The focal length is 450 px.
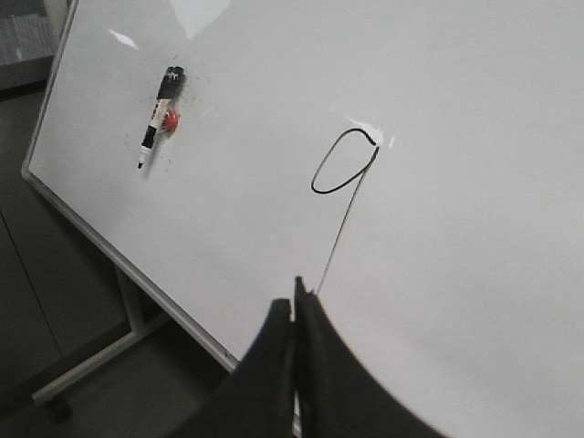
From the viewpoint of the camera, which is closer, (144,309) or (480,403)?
(480,403)

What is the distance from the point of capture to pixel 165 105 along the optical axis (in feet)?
1.905

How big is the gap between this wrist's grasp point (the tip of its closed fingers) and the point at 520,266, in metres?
0.290

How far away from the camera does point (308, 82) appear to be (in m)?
0.475

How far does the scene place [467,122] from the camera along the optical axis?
378 millimetres

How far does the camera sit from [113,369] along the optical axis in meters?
1.272

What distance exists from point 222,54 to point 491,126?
1.083 ft

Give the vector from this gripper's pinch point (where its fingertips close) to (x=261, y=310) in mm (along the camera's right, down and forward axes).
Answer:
(-34, 81, 381)

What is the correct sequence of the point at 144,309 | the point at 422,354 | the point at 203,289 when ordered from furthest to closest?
the point at 144,309 → the point at 203,289 → the point at 422,354

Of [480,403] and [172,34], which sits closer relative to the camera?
[480,403]

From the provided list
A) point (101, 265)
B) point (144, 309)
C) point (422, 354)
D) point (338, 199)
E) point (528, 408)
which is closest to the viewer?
point (528, 408)

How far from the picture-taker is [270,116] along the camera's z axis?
0.505m

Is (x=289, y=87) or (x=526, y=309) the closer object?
(x=526, y=309)

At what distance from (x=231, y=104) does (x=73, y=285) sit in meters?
0.764

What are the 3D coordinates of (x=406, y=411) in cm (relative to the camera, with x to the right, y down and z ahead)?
(1.7, 3.0, 6.7)

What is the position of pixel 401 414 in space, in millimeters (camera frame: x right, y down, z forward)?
(16, 30, 65)

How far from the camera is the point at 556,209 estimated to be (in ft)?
1.106

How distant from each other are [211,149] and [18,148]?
0.513 metres

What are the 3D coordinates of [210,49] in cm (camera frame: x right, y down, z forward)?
(-9.8, -19.8, 56.4)

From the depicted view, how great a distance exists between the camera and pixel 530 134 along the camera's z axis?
0.350 meters

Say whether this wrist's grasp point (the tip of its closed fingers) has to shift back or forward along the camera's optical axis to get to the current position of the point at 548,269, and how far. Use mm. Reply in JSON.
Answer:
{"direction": "forward", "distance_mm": 221}

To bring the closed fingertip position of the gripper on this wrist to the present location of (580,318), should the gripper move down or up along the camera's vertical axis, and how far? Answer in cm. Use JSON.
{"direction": "down", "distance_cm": 4.6}

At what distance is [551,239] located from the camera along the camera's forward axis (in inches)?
13.28

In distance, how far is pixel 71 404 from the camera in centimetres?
119.7

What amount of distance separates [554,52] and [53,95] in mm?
760

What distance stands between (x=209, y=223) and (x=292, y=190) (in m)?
0.131

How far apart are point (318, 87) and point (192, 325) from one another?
0.320 meters
